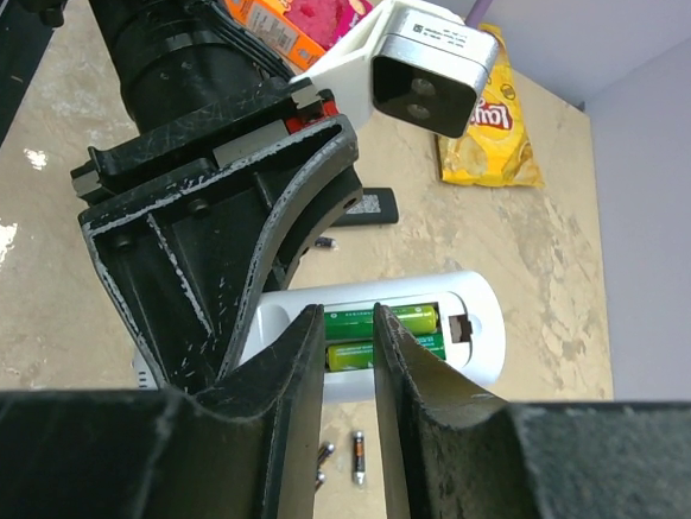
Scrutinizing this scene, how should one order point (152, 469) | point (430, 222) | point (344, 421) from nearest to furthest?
point (152, 469)
point (344, 421)
point (430, 222)

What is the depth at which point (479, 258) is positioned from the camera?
545mm

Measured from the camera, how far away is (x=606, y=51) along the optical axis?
0.683m

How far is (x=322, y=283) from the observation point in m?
0.438

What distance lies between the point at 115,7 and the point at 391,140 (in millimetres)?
370

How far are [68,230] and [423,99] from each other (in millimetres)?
292

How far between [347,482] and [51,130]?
37.2 cm

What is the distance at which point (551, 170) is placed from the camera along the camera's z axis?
664 millimetres

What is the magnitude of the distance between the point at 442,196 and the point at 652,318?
0.324 m

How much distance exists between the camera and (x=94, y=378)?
0.331m

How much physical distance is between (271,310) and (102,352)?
0.733 feet

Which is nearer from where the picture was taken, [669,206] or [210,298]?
[210,298]

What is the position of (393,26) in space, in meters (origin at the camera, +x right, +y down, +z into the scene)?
(0.017, -0.084, 0.167)

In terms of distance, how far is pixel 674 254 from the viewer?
58.8cm

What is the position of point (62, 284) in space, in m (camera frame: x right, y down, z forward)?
(-0.204, 0.018, 0.337)

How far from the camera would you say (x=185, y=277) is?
16.3 cm

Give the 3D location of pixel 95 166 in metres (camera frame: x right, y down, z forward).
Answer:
(-0.084, -0.031, 0.157)

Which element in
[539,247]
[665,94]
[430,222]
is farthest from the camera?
[665,94]

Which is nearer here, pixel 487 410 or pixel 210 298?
pixel 487 410

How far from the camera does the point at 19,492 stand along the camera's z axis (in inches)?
1.20

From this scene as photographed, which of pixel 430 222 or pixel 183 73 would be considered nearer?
pixel 183 73

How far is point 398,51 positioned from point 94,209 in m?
0.119

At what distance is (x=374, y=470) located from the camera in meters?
0.413
